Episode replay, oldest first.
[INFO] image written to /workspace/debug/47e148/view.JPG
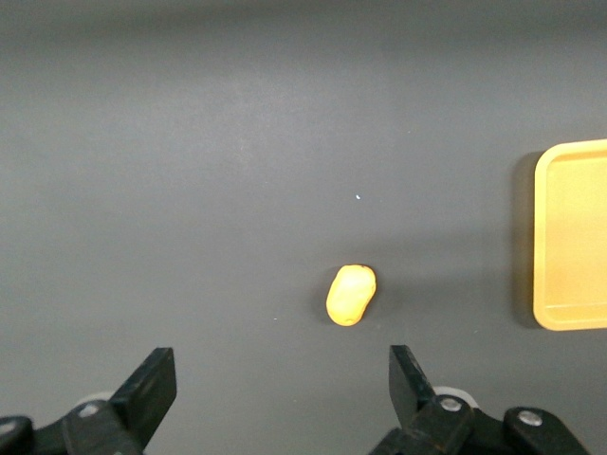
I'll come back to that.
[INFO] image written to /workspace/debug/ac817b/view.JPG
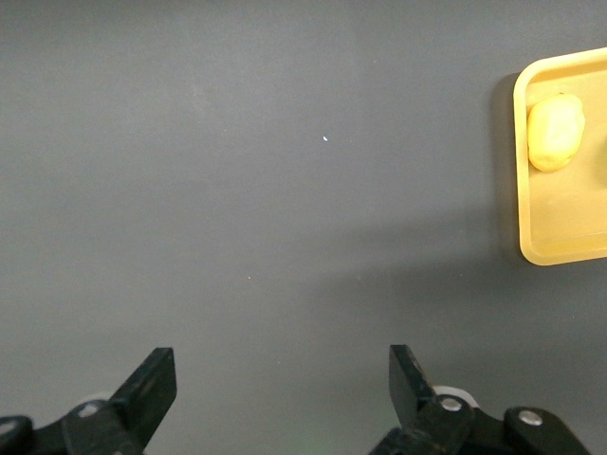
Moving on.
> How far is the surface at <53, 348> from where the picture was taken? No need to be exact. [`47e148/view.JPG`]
24 inches
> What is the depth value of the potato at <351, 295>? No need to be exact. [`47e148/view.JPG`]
21 inches
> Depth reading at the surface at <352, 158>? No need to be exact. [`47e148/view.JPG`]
21 inches
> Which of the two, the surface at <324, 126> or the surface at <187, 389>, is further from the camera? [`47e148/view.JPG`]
the surface at <187, 389>
